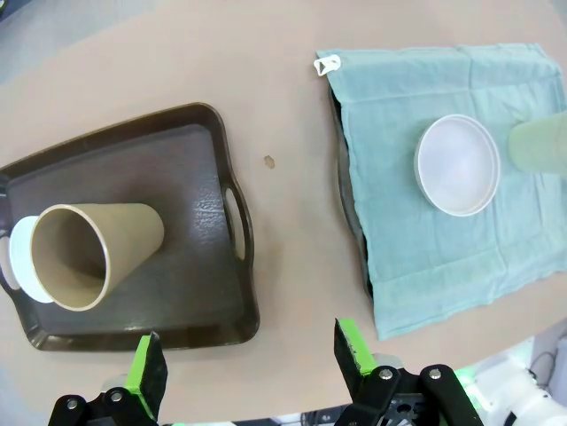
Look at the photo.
camera range to the point at (x=61, y=175)	15 in
camera-nearest of the point at (x=485, y=352) and the point at (x=440, y=82)	the point at (x=440, y=82)
viewer distance to the point at (x=42, y=21)	14 in
Euclidean distance the point at (x=440, y=82) to the point at (x=485, y=352)	16 in
estimated 3D distance, the point at (x=42, y=21) to the point at (x=61, y=175)	11 in
the point at (x=303, y=205) depth estimate	15 in
depth reading for the point at (x=109, y=67)	14 in
distance camera to the point at (x=173, y=90)	14 in
